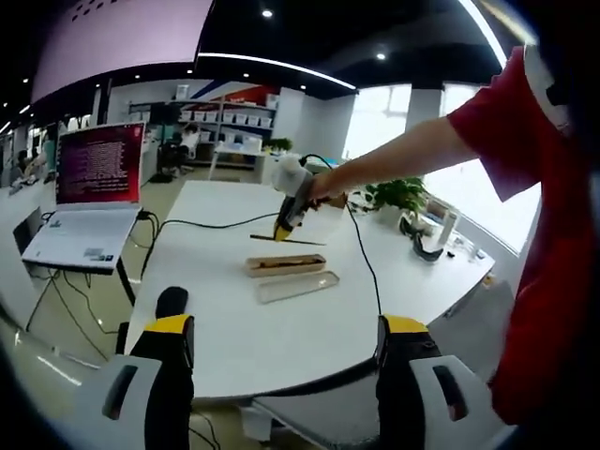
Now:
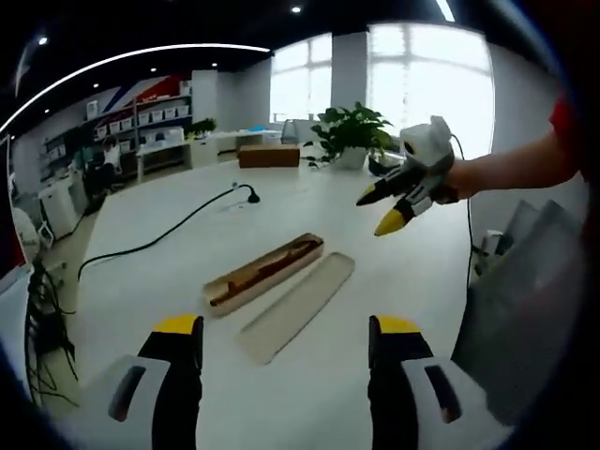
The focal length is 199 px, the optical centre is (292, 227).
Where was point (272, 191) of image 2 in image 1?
[314, 222]
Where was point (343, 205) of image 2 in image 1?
[358, 246]
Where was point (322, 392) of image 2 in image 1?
[281, 326]
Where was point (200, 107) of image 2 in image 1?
[281, 124]
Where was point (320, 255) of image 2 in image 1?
[320, 269]
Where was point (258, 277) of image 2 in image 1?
[278, 265]
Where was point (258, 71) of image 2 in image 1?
[341, 105]
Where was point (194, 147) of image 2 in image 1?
[268, 161]
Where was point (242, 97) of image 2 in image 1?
[322, 126]
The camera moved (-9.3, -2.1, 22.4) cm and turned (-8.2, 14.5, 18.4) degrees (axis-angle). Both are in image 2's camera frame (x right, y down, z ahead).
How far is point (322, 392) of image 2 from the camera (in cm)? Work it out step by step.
Same point in image 1: (281, 326)
Lens distortion: too large to triangulate
Estimated depth ≈ 16.3 cm
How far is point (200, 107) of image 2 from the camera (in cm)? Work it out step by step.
Same point in image 1: (281, 124)
Lens distortion: too large to triangulate
Estimated depth ≈ 435.1 cm
